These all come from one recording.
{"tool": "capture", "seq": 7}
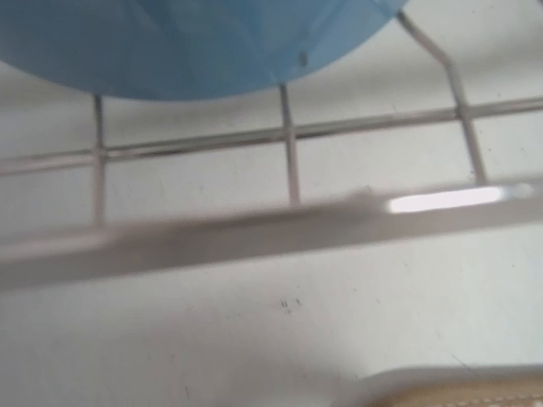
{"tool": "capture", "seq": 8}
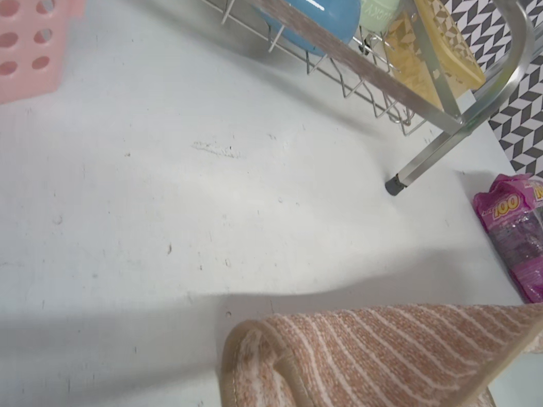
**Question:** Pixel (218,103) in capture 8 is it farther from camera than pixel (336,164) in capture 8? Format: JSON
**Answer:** {"estimate": false}

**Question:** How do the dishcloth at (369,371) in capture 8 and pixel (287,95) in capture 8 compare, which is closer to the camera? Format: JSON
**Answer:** {"estimate": "dishcloth at (369,371) in capture 8"}

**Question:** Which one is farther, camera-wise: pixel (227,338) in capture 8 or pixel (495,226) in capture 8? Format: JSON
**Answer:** {"estimate": "pixel (495,226) in capture 8"}

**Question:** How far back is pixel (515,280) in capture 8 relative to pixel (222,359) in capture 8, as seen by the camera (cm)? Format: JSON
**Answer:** {"estimate_cm": 24.3}

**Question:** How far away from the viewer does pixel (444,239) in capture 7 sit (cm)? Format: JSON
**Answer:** {"estimate_cm": 11.6}

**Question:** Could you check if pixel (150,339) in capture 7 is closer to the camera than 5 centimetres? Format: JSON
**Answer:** {"estimate": false}

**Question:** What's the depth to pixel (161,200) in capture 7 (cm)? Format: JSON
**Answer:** {"estimate_cm": 11.1}

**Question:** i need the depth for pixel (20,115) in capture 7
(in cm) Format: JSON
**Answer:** {"estimate_cm": 11.2}

